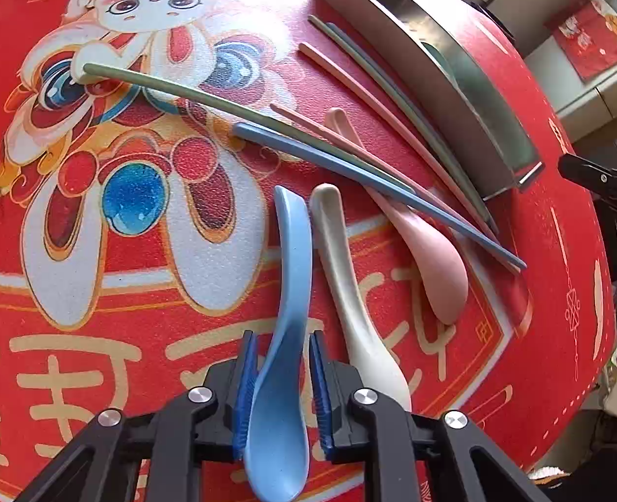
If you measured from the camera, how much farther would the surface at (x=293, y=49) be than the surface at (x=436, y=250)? Approximately 3.0 cm
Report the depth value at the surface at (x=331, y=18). Approximately 22.1 cm
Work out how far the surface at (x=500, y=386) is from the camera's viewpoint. Approximately 18.1 cm
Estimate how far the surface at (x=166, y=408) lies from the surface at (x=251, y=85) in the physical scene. Approximately 17.8 cm
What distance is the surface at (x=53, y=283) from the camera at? Approximately 10.3 cm
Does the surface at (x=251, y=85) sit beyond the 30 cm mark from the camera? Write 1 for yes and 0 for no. 0
